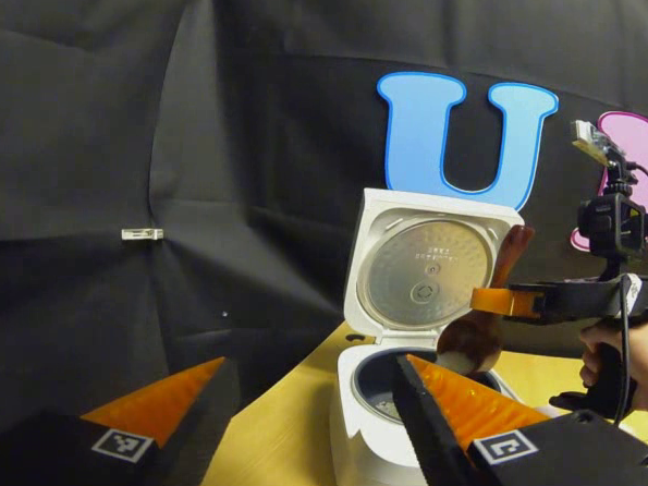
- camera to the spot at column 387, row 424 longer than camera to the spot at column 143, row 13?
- No
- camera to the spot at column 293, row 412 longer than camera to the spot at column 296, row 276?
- No
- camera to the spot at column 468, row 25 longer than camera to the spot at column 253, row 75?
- No
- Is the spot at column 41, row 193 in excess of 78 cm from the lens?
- No
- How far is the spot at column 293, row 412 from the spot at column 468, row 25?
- distance from the spot at column 293, row 412 to the spot at column 468, row 25 is roughly 83.6 cm
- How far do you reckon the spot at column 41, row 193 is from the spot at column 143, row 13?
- Measured point to point, the spot at column 41, row 193 and the spot at column 143, row 13 are 46.1 cm apart.
